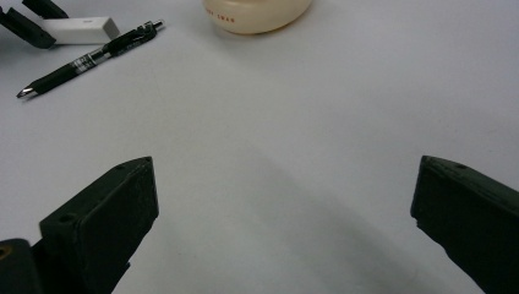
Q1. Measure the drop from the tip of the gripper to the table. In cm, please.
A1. 4.2 cm

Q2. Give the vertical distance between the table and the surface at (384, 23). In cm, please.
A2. 0.0 cm

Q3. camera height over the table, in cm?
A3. 14.0 cm

